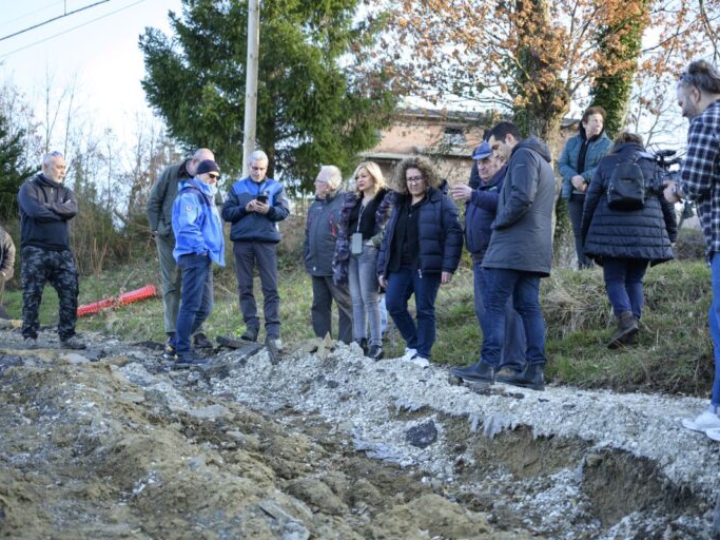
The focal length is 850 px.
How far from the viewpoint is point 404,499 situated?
452cm

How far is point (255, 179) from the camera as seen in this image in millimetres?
8905

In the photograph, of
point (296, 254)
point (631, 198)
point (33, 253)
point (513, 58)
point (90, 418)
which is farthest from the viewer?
point (296, 254)

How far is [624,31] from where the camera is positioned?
12962 mm

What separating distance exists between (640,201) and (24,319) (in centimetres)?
643

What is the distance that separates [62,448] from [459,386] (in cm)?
280

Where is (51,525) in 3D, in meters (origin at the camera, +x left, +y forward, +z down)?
(1.29, 3.56, 1.07)

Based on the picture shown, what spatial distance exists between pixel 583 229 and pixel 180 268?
4.15m

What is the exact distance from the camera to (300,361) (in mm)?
7976

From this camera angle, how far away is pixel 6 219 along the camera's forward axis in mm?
21754

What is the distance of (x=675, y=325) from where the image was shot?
25.8 feet

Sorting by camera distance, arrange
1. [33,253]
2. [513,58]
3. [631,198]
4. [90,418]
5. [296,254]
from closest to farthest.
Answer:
[90,418] < [631,198] < [33,253] < [513,58] < [296,254]

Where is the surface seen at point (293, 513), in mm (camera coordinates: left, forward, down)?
(306, 3924, 1119)

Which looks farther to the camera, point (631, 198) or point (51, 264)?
point (51, 264)

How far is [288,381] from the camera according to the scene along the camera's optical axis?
7738 millimetres

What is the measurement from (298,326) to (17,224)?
12.7 m

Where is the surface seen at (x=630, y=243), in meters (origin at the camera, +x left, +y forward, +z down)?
(-2.28, 7.14, -0.23)

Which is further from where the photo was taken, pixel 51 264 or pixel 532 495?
pixel 51 264

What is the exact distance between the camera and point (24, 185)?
8.71m

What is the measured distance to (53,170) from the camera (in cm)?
884

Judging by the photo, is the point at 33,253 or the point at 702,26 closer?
the point at 33,253

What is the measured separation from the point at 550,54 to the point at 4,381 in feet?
30.1

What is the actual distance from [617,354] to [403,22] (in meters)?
8.42
